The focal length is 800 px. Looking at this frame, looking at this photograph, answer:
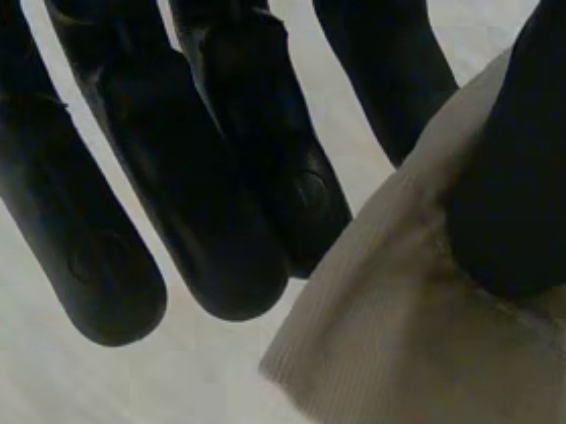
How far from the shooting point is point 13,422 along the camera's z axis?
585mm

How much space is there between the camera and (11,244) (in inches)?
23.60

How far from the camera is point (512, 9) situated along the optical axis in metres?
0.710

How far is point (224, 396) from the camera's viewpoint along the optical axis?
24.41 inches

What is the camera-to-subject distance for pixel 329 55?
669 mm

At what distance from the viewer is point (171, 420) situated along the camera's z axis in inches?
23.97
